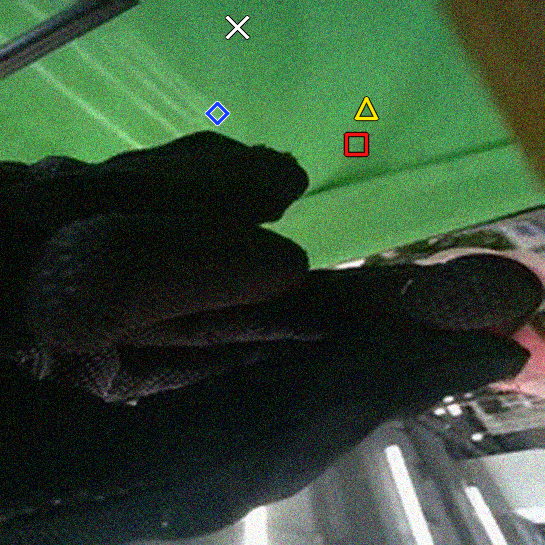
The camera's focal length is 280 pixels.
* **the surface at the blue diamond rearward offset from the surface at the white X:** 14cm.
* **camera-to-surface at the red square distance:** 109cm.
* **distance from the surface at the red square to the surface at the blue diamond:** 32cm.
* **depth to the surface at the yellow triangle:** 101cm.
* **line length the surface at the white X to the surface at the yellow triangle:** 34cm.
